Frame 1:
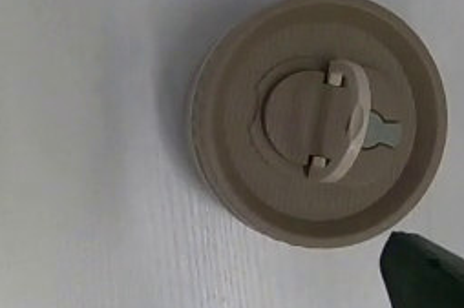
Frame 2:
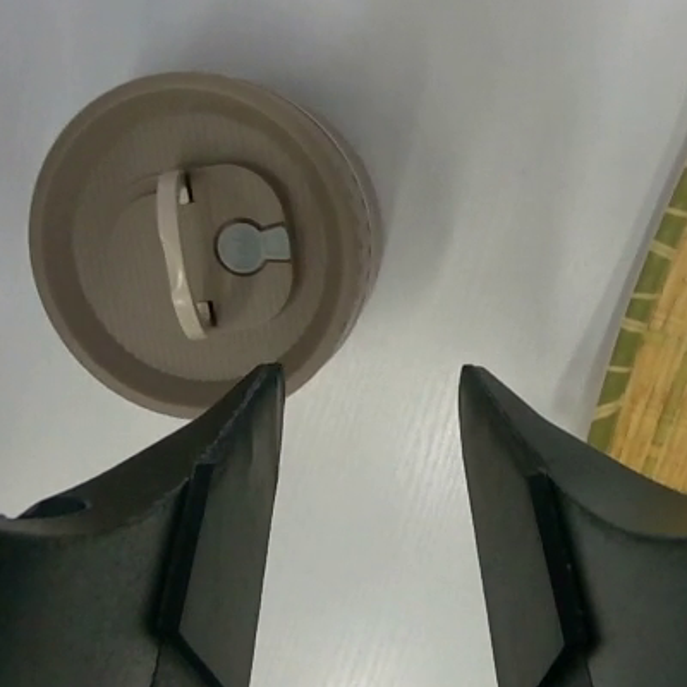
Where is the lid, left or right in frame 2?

Left

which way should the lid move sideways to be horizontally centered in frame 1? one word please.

Left

